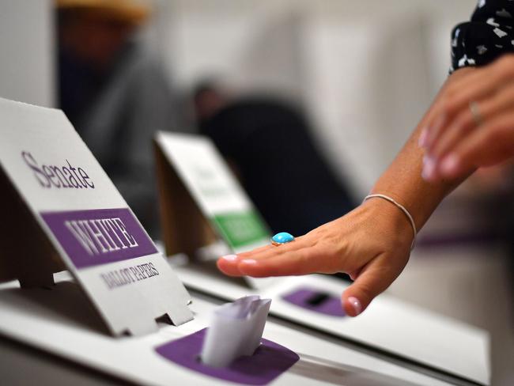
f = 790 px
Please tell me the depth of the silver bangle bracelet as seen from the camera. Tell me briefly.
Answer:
Approximately 83.9 cm.
